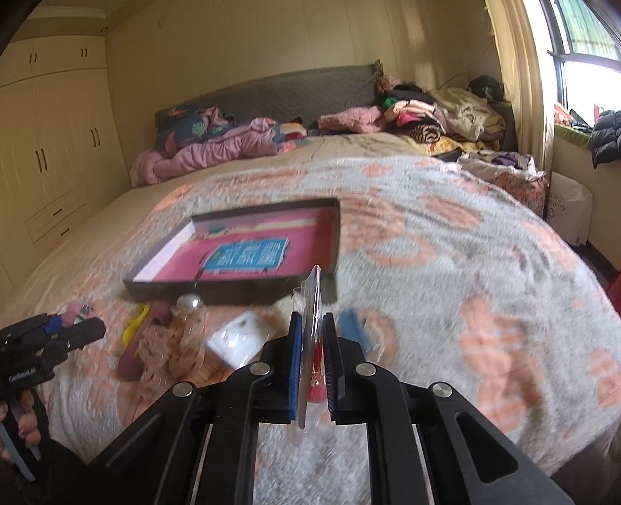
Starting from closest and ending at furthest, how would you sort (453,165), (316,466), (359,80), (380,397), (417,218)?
1. (380,397)
2. (316,466)
3. (417,218)
4. (453,165)
5. (359,80)

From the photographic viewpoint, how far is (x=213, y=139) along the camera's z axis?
1.342 m

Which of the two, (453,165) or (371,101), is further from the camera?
(371,101)

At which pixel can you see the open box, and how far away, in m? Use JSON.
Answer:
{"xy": [241, 254], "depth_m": 0.366}

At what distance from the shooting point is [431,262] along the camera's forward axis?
286 millimetres

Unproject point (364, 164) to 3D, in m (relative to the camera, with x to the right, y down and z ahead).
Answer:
(0.172, -0.282, 0.749)

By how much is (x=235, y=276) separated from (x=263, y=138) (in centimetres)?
113.0

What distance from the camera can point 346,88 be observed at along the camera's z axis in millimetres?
1744

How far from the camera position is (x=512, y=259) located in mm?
259

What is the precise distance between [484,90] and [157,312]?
2.293 m

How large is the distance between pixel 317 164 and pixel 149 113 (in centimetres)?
246.6

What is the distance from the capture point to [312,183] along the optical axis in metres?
0.660

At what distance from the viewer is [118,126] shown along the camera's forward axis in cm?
201.3

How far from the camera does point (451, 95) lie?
134.7 cm

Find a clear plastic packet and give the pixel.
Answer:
(310, 313)

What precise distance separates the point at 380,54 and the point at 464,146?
1.246 m

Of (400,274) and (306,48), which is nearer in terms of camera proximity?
(400,274)

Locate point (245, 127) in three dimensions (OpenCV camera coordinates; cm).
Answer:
(-37.6, -72.1, 128.2)

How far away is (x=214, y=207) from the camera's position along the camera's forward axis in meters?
0.610
